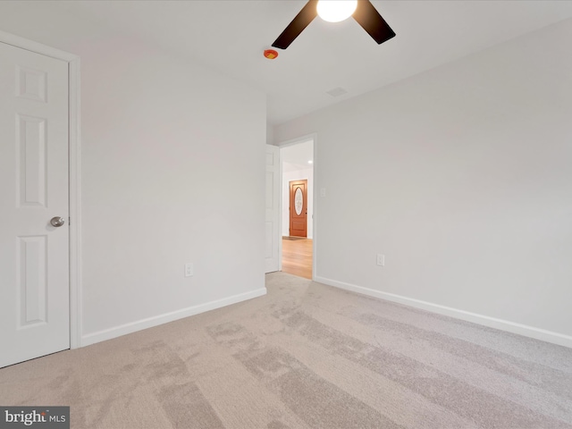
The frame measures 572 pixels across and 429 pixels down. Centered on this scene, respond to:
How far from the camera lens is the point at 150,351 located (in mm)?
1855

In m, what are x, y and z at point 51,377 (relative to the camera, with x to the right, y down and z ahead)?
(-1.40, 0.97, 1.55)

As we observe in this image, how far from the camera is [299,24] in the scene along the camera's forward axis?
156 centimetres

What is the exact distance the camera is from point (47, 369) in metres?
1.63

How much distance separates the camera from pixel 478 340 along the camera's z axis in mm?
2070

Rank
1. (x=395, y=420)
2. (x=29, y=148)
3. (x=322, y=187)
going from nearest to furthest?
(x=395, y=420) → (x=29, y=148) → (x=322, y=187)

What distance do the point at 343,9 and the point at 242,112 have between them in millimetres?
1653

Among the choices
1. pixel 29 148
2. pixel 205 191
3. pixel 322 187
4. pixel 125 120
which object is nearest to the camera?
pixel 29 148

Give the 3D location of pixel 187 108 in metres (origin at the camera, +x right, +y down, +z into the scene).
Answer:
(-0.93, -1.00, 2.46)

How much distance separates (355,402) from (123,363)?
147 centimetres

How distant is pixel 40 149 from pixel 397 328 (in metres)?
3.04

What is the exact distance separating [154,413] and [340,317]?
1672mm

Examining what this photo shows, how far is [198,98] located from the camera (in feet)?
8.32

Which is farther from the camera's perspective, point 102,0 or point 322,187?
point 322,187

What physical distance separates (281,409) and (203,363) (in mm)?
655

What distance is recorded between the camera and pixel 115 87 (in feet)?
6.73

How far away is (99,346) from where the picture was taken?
1929 millimetres

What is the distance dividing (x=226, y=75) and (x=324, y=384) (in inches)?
113

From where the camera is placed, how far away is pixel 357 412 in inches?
51.8

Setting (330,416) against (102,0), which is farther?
(102,0)

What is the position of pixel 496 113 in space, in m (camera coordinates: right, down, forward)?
(1.82, -0.88, 2.25)

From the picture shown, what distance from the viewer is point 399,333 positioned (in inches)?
85.1

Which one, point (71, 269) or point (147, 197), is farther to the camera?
point (147, 197)
